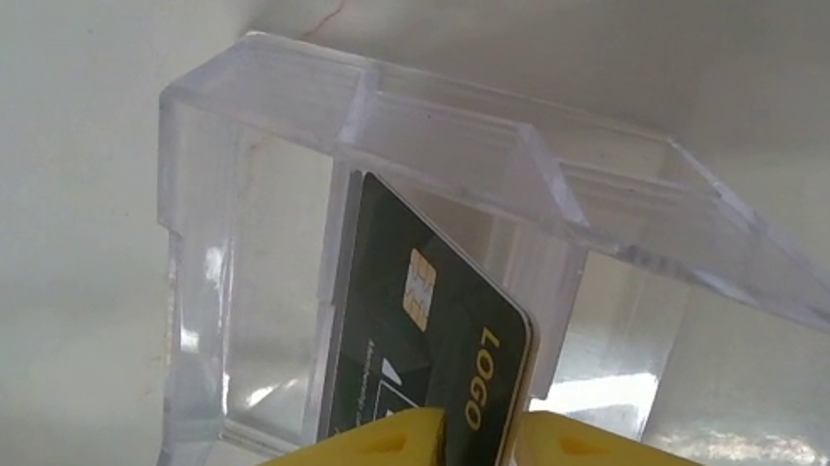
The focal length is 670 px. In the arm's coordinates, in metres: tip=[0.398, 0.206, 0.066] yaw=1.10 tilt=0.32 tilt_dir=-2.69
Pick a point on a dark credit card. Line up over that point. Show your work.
Dark credit card: at (431, 336)
Spot straight below the gripper: (484, 439)
Error right in the image ≈ -0.011 m
Error up in the image ≈ 0.010 m
Image right, in the arm's axes = (cos(yaw), sin(yaw)) = (cos(1.10), sin(1.10)) = (0.454, 0.891)
Image up, in the arm's axes = (-sin(yaw), cos(yaw)) = (-0.891, 0.454)
Move = error right × image right + error up × image up = -0.011 × (0.454, 0.891) + 0.010 × (-0.891, 0.454) = (-0.014, -0.005) m
Goal = tip + move = (0.398, 0.206) + (-0.014, -0.005) = (0.384, 0.201) m
Length of the move = √((-0.014)² + (-0.005)²) = 0.015 m
Lined up already (within 0.02 m)? 0.015 < 0.02, so yes
